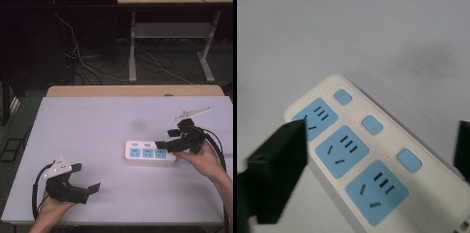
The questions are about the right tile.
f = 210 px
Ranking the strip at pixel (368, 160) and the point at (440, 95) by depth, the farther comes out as the point at (440, 95).
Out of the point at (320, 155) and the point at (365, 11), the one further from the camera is the point at (365, 11).
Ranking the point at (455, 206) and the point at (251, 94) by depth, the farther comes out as the point at (251, 94).
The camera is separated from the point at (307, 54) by 11.2 in.
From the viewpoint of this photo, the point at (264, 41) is 12.8 in away.
